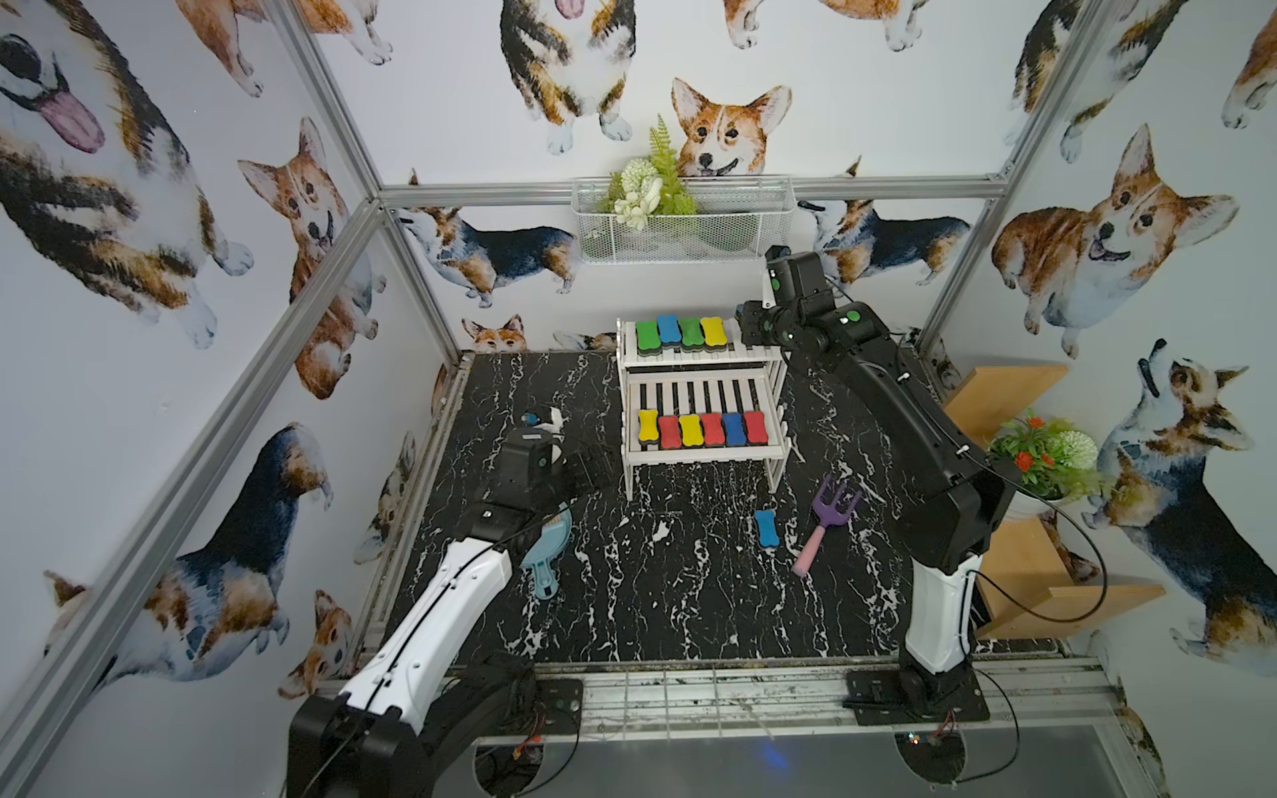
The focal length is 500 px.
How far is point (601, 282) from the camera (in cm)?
113.7
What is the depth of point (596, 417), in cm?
111.3
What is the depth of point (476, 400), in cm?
115.2
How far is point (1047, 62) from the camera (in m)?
0.813
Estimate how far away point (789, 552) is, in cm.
91.3
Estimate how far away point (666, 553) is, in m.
0.913
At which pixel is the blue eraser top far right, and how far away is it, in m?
(768, 536), 0.914 m
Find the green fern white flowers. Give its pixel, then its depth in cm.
(640, 185), 81.4 cm
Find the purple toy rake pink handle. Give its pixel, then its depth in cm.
(837, 511), 95.9 cm
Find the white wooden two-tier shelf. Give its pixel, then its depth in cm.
(686, 398), 97.9 cm
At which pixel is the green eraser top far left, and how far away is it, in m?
(647, 338), 0.869 m
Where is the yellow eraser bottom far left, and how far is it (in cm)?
(648, 418), 93.1 cm
